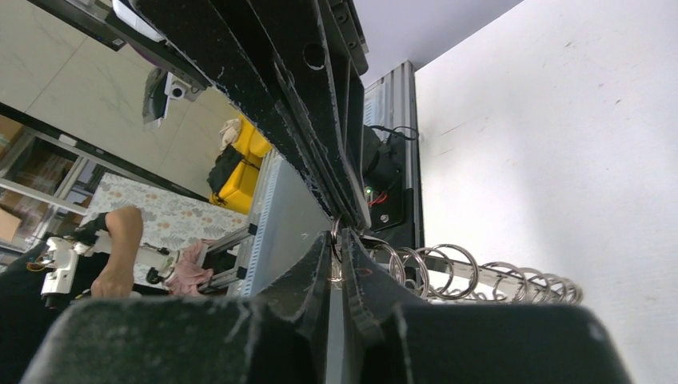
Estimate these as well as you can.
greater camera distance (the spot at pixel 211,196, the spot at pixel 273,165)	The spot at pixel 211,196.
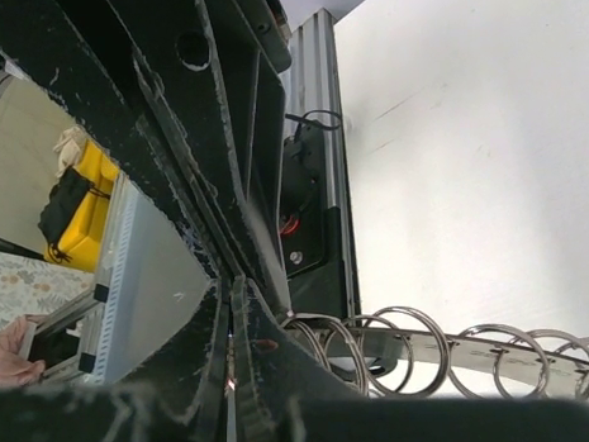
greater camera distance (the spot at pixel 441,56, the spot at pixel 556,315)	The spot at pixel 441,56.
